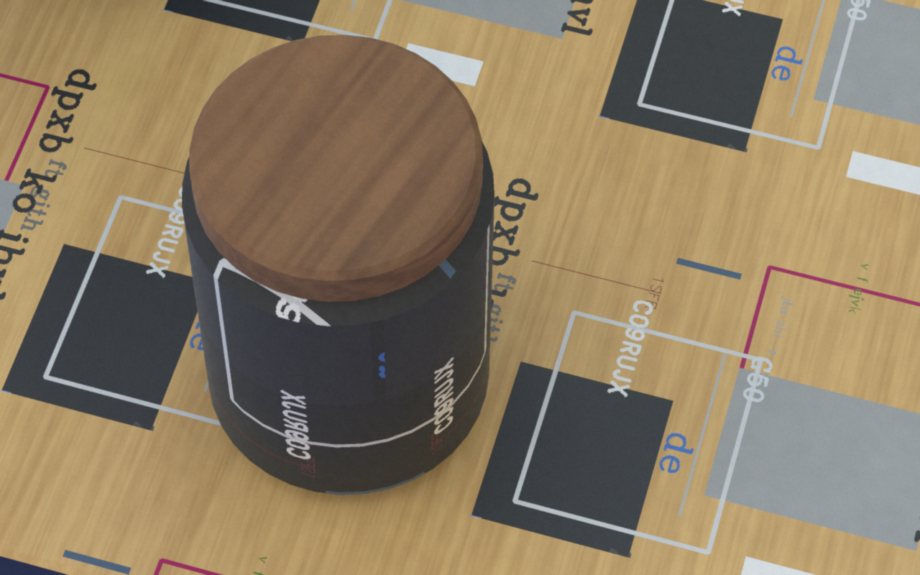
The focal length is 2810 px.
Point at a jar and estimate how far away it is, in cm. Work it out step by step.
Location: (341, 261)
Edges: (190, 264), (491, 264)
Apparent size = 491 - 190 = 301 px
Actual size ~ 8.4 cm
Depth = focal length * actual size / apparent size = 2810 * 8.4 / 301 = 78.4 cm
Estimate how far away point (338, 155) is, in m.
0.762
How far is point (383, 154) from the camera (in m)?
0.762
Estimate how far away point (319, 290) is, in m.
0.749
